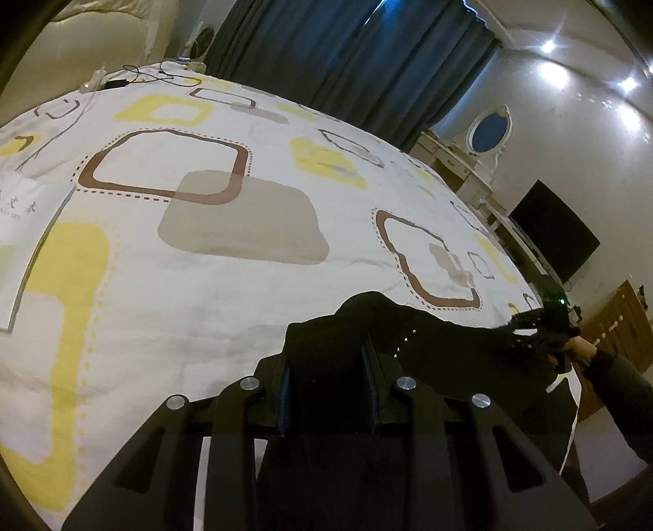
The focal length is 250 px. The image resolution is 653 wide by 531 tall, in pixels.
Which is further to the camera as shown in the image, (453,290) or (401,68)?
(401,68)

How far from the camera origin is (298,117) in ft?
2.643

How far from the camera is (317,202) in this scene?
37.2cm

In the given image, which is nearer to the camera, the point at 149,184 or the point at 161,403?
the point at 161,403

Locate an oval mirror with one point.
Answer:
(488, 131)

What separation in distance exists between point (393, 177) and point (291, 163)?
1.466 ft

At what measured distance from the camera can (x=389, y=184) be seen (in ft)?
2.177

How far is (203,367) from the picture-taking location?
14.3 cm

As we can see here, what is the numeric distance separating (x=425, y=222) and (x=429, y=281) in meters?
0.263

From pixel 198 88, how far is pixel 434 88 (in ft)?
9.948

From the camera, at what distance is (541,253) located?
1552 mm

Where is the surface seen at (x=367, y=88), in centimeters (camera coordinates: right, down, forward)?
(45.1, -212.8, 226.9)

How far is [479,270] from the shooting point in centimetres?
57.8

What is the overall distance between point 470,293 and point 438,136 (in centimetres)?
313.6

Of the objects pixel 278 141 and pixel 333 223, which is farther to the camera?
pixel 278 141

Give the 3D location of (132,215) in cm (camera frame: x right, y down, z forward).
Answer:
(-19.5, -5.8, 18.6)

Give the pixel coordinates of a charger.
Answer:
(116, 83)

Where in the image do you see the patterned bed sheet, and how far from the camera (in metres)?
(204, 286), 0.185 metres

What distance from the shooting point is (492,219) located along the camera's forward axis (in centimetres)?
198.7

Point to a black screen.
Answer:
[555, 233]

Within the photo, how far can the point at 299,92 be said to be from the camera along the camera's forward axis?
2.176 metres

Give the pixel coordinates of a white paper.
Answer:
[21,204]
